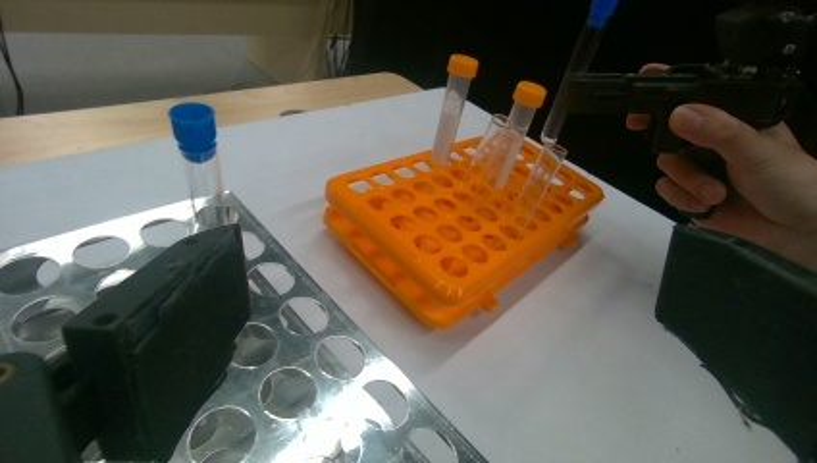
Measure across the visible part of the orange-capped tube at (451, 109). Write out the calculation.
True size ≈ 8.2 cm
Endpoints: (439, 162), (465, 57)
Size in the image = √((465 - 439)² + (162 - 57)²) = 108 px
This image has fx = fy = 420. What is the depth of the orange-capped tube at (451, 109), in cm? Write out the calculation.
Distance from the camera = focal length · true size / size in the image = 420 · 8.2 / 108 = 31.9 cm
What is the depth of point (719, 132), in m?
0.261
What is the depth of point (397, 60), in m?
1.452
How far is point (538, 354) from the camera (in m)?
0.284
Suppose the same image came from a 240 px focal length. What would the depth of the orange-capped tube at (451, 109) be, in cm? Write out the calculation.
Distance from the camera = focal length · true size / size in the image = 240 · 8.2 / 108 = 18.2 cm
